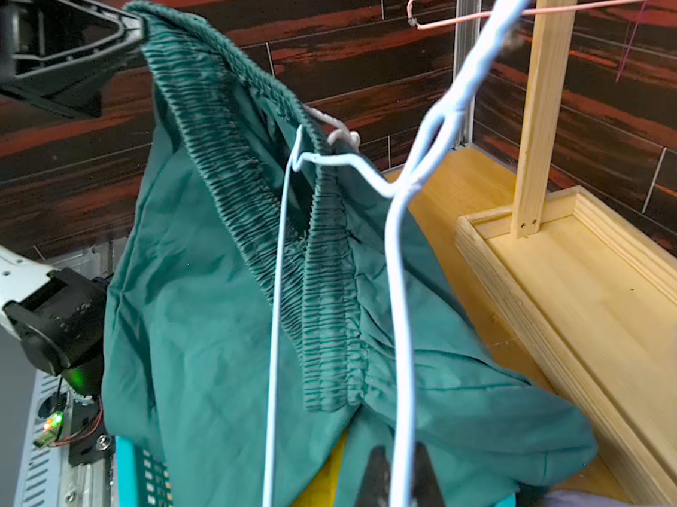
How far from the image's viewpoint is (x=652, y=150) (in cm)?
53.9

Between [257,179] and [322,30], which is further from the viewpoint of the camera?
[322,30]

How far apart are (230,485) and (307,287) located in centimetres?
15.6

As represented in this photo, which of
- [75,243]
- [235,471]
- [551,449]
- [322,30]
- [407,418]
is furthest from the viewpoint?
[75,243]

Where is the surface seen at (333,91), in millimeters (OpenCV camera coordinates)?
(-5, -303, 800)

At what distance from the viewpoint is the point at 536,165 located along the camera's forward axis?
560mm

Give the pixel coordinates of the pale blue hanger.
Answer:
(398, 317)

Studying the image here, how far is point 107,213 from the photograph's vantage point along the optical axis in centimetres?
77.3

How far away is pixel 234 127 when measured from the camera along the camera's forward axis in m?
0.29

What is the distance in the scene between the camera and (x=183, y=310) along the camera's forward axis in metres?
0.39

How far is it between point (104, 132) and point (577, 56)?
30.73 inches

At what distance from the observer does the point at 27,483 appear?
47.9 cm

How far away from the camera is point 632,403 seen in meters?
0.42

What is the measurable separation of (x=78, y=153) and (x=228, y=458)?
0.58 m

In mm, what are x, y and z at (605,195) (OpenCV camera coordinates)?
(464, -94, 642)

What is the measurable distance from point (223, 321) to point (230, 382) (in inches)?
2.02

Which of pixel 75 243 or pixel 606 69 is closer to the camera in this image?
pixel 606 69

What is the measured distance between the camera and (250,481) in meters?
0.32
